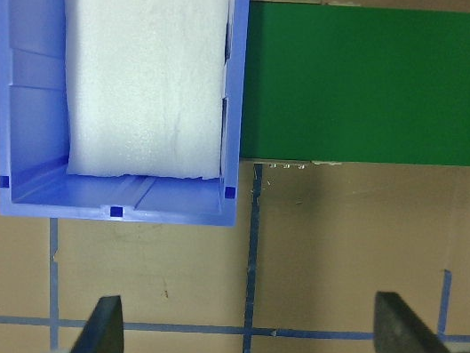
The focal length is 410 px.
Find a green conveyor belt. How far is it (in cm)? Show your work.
Pixel: (347, 84)
Edges: (367, 161), (374, 9)
Size in pixels = √((374 - 367)² + (161 - 9)²) = 152 px
Actual size ≈ 14.5 cm
Distance from the camera = focal length × actual size / size in pixels = 410 × 14.5 / 152 = 39.1 cm
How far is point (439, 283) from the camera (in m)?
0.50
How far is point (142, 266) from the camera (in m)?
0.50
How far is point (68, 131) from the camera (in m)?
0.45
